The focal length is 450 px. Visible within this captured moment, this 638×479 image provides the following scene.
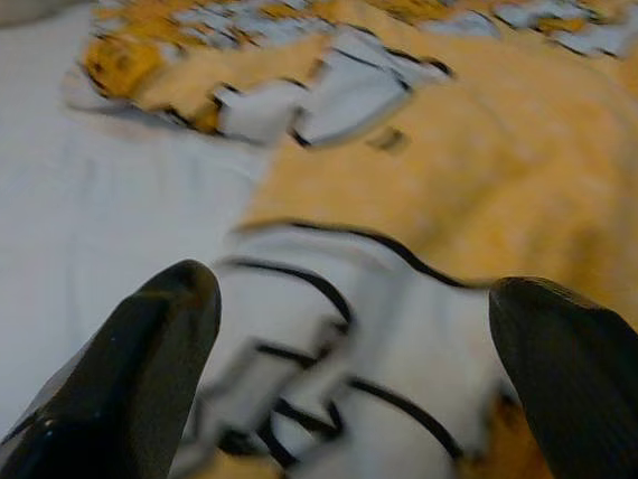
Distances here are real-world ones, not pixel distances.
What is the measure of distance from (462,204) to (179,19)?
0.721 m

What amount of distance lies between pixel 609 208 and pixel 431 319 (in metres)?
0.113

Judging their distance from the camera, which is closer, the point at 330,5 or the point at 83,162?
the point at 83,162

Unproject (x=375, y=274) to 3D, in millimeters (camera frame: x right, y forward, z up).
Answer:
(29, 233, -18)

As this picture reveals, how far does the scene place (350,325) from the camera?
0.223 m

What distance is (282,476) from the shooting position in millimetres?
203

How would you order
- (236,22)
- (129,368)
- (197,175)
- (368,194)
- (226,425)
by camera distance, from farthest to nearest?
(236,22) → (197,175) → (368,194) → (226,425) → (129,368)

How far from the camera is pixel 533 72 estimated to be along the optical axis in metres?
0.311

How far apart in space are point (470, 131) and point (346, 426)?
0.619 ft

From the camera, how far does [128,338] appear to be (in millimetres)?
68

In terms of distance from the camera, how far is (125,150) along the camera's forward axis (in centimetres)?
41.2

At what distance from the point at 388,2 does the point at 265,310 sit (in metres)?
0.697

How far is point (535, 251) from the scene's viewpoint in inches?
9.44

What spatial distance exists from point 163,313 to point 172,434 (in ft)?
0.074

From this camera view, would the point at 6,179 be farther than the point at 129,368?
Yes

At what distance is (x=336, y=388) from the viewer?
0.214m

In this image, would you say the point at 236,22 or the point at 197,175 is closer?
the point at 197,175

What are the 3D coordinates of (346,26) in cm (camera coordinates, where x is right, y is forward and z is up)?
(2.4, 39.4, 18.5)

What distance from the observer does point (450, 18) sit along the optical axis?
0.618 metres

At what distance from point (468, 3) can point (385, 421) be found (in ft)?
2.210

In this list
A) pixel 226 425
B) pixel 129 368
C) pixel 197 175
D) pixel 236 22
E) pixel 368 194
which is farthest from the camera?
pixel 236 22

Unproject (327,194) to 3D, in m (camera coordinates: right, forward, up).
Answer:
(0.005, 0.266, 0.026)

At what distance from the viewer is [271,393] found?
8.17 inches
